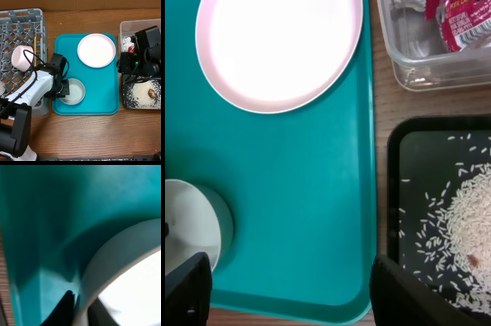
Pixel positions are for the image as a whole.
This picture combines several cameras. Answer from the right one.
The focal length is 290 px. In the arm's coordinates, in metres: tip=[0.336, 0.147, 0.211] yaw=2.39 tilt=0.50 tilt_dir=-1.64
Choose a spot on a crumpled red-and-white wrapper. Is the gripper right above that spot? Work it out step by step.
Crumpled red-and-white wrapper: at (473, 21)
Going straight down, the gripper lands at: (358, 186)
Error right in the image ≈ 0.086 m
Error up in the image ≈ 0.134 m
Image right, in the arm's axes = (cos(yaw), sin(yaw)) = (cos(2.39), sin(2.39)) = (-0.731, 0.683)
Image up, in the arm's axes = (-sin(yaw), cos(yaw)) = (-0.683, -0.731)
Move = error right * image right + error up * image up = 0.086 * (-0.731, 0.683) + 0.134 * (-0.683, -0.731) = (-0.154, -0.039) m
Goal = tip + move = (0.336, 0.147) + (-0.154, -0.039) = (0.182, 0.108) m
Length of the move = sqrt((-0.154)^2 + (-0.039)^2) = 0.159 m
Lined up (within 0.02 m)? 0.159 >= 0.02, so no
